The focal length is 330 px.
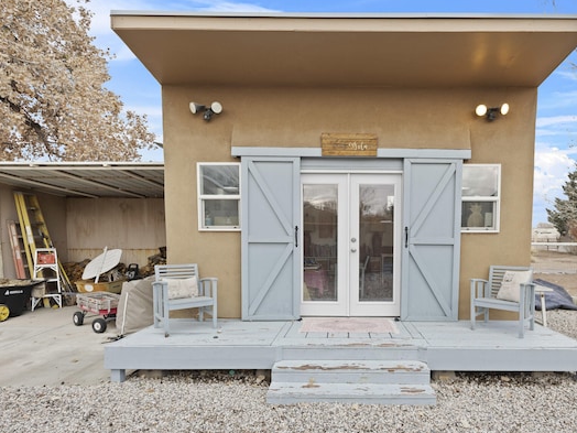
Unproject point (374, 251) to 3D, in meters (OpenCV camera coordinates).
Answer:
(1.11, 0.45, 4.09)

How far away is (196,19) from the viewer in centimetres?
303

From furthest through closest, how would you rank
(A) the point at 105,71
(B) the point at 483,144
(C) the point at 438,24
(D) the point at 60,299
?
(A) the point at 105,71 > (D) the point at 60,299 > (B) the point at 483,144 > (C) the point at 438,24

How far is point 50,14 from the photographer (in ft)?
35.6

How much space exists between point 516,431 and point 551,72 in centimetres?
360

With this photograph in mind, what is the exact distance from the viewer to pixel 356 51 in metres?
3.22

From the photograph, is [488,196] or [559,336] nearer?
[559,336]

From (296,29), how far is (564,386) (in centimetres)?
422

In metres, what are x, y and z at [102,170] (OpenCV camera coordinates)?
(-2.86, -0.72, 5.31)

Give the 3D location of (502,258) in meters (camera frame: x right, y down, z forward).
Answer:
(2.68, 0.52, 3.88)

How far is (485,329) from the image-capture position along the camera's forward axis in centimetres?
355

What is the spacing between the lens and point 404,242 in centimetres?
395

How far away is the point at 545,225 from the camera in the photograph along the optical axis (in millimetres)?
26885

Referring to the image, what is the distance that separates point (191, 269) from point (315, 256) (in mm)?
1544

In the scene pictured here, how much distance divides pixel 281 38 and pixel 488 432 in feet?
12.3

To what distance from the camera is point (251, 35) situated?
3099mm

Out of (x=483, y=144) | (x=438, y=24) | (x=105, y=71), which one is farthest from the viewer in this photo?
(x=105, y=71)

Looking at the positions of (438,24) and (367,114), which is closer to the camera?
(438,24)

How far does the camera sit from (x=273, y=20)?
9.82 ft

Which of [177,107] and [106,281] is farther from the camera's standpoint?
[106,281]

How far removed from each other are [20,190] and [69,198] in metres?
1.13

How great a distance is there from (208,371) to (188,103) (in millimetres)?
3126

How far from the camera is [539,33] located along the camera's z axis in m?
2.82
